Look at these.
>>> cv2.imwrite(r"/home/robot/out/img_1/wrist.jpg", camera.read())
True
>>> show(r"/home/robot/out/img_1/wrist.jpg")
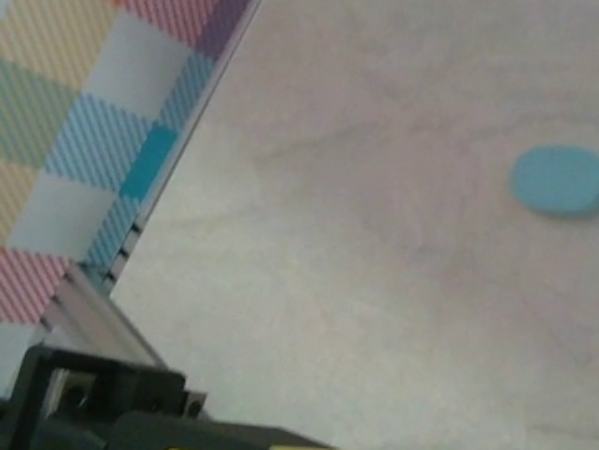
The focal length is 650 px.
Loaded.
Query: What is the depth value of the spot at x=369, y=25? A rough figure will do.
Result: ~54 cm
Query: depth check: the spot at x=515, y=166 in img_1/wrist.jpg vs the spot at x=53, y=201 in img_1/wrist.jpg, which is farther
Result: the spot at x=53, y=201 in img_1/wrist.jpg
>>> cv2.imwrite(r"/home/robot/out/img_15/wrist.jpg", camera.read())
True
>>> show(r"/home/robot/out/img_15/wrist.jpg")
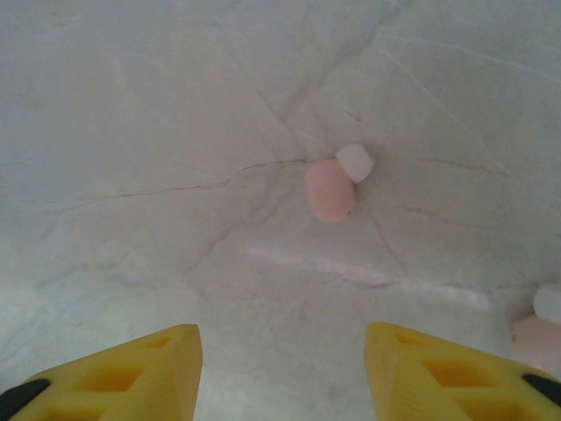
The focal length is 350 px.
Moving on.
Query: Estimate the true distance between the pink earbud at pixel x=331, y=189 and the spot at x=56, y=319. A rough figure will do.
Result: ~23 cm
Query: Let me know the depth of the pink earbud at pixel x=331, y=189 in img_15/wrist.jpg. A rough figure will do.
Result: ~12 cm
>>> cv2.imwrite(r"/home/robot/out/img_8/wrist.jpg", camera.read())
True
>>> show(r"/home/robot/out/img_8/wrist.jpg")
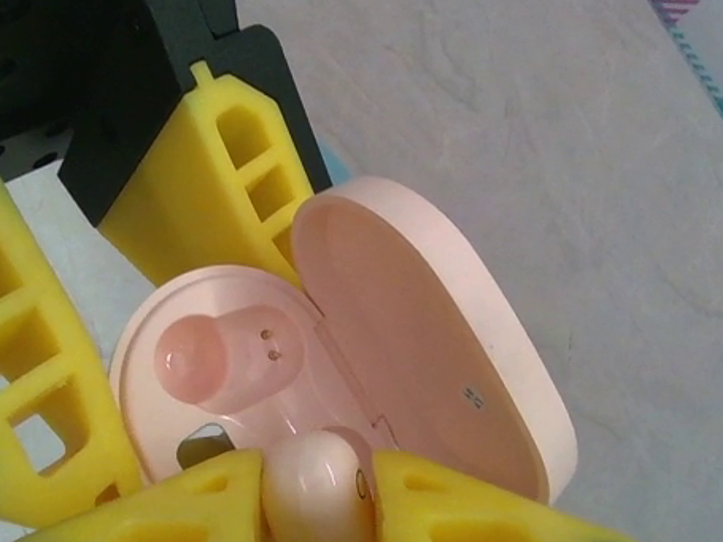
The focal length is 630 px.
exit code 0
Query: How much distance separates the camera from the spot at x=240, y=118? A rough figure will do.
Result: ~11 cm
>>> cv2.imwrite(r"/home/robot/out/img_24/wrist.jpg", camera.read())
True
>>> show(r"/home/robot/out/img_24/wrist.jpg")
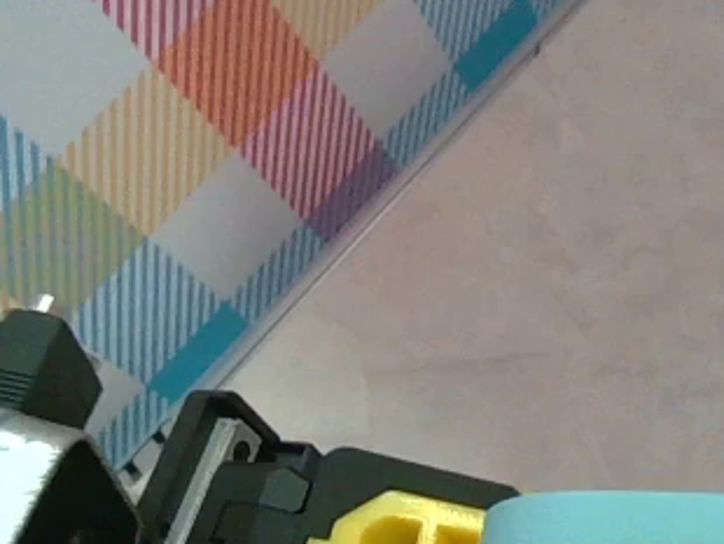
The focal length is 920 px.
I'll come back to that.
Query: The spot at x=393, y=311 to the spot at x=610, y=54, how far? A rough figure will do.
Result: ~24 cm
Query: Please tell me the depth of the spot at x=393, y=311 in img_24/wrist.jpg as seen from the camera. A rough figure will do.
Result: ~61 cm
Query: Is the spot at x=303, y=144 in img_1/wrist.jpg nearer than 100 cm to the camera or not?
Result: yep
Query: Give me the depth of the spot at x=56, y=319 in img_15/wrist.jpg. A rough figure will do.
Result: ~25 cm
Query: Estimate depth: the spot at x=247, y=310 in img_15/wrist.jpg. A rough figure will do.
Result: ~16 cm
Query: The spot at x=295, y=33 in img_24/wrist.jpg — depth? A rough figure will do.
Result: ~66 cm
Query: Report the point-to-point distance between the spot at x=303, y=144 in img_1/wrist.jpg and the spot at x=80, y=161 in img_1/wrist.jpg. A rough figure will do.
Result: ~26 cm
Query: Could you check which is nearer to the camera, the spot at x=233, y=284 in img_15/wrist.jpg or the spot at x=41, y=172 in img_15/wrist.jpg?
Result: the spot at x=233, y=284 in img_15/wrist.jpg
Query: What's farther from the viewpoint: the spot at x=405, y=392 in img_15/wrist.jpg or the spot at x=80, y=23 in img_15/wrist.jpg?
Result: the spot at x=80, y=23 in img_15/wrist.jpg
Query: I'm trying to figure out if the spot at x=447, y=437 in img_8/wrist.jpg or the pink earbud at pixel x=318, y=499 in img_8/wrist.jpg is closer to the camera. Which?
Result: the pink earbud at pixel x=318, y=499 in img_8/wrist.jpg
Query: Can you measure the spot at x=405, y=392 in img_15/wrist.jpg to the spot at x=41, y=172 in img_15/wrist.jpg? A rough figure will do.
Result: ~21 cm
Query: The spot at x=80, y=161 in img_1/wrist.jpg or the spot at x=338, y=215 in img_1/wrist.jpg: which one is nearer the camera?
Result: the spot at x=338, y=215 in img_1/wrist.jpg
